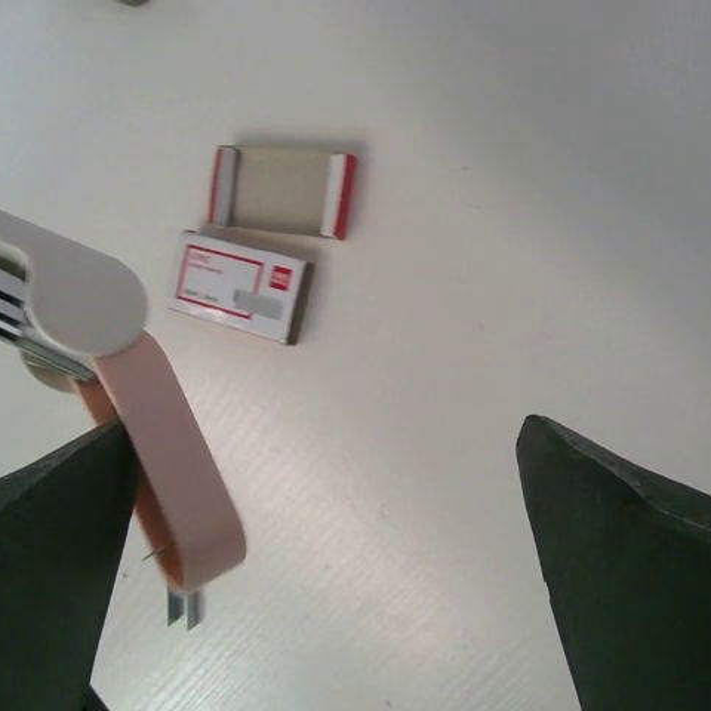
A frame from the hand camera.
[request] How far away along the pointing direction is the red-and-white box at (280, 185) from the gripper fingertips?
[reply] roughly 17 centimetres
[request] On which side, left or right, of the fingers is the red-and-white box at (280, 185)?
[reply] left
